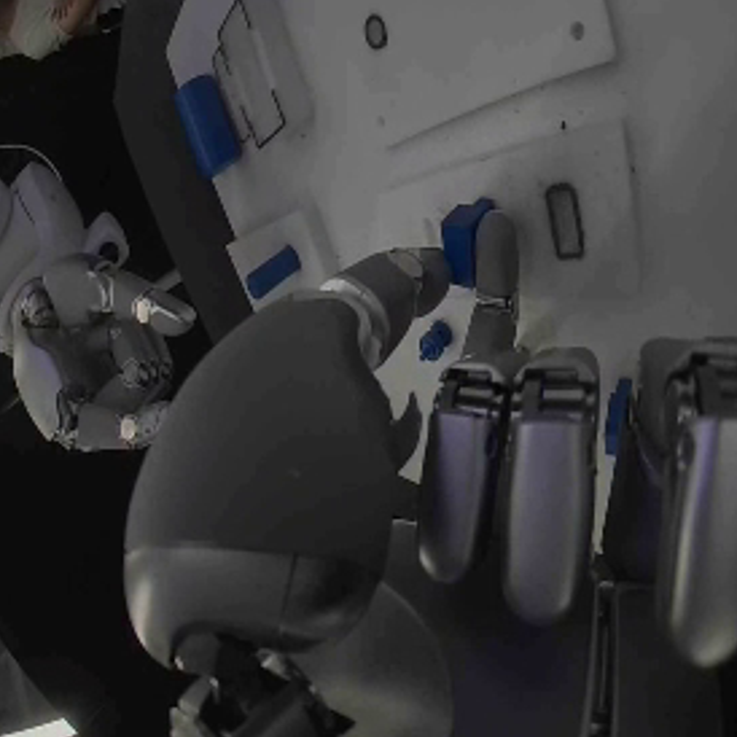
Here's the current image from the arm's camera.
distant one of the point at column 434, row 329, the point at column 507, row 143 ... The point at column 434, row 329.
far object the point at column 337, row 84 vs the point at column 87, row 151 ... The point at column 87, row 151.
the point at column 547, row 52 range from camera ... 9 cm.
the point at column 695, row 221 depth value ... 9 cm.
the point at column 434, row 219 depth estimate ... 16 cm.
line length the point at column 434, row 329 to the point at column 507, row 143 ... 9 cm.
